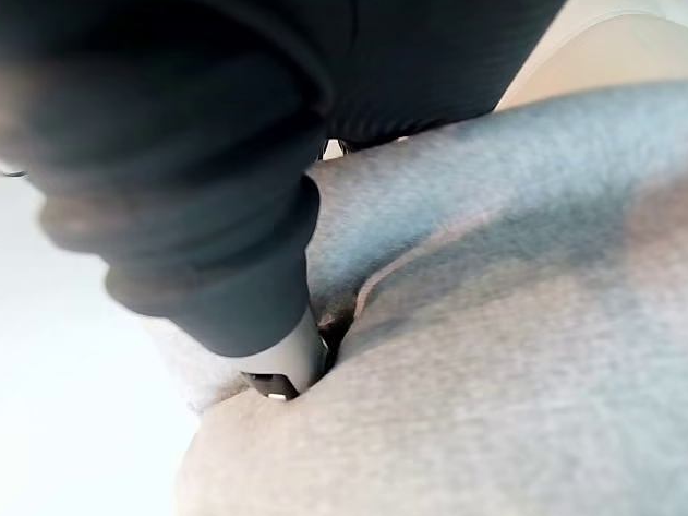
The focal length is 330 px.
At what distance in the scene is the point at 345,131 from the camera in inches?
3.43

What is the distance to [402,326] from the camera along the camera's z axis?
0.095m

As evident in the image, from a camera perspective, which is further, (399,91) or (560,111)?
(560,111)

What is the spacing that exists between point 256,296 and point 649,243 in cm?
9.4

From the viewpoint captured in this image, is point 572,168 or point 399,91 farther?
point 572,168

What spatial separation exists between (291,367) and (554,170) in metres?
0.095

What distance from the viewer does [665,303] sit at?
0.067 meters

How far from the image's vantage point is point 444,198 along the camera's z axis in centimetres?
10.1

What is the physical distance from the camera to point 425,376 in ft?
0.268

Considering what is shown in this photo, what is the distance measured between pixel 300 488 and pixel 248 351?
0.116 feet

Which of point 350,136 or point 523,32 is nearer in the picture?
point 523,32

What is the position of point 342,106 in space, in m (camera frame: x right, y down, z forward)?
(0.000, -0.034, 0.077)

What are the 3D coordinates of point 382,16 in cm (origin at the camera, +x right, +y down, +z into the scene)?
(0.6, -4.1, 5.9)

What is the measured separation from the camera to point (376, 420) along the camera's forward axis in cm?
8.0

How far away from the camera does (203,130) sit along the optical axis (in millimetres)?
47

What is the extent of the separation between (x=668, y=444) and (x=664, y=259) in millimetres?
40

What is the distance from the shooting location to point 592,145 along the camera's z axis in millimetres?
101

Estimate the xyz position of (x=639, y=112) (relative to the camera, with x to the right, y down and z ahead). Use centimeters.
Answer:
(8.9, -4.4, 10.3)

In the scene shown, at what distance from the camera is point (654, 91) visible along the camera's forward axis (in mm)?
102

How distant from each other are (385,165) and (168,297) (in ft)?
0.224

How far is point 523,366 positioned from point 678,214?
55mm
